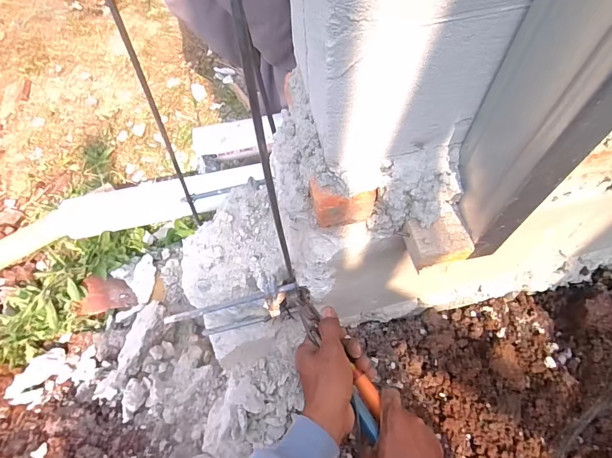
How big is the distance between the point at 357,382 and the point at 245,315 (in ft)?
0.63

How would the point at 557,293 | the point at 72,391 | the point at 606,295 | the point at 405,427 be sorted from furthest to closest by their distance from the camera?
the point at 72,391, the point at 557,293, the point at 606,295, the point at 405,427

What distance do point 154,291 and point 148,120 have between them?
2.070 feet

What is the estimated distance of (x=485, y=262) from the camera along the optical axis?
0.53 m

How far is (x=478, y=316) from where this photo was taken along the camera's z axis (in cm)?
60.4

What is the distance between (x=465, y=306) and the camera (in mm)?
616

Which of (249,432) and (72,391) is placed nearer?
(249,432)

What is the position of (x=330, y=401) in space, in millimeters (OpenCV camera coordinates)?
(25, 167, 364)

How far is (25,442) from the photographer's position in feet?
2.48

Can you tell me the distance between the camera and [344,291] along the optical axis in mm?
472

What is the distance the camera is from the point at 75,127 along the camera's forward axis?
1.29 metres

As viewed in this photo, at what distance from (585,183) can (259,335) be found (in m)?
0.46

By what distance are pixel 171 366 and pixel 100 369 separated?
206mm

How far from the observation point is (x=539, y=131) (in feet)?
0.75

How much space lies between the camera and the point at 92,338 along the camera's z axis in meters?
0.92

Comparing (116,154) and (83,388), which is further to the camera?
(116,154)

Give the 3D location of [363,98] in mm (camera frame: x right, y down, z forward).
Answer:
(40, -90, 259)

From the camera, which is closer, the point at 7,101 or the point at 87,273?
the point at 87,273

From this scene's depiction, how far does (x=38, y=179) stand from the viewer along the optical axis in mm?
1176

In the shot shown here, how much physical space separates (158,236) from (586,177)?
978mm

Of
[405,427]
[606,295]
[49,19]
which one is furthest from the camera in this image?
[49,19]

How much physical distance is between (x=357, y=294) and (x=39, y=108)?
4.516 ft

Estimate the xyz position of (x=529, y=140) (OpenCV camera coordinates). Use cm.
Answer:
(14.5, -5.8, 23.9)
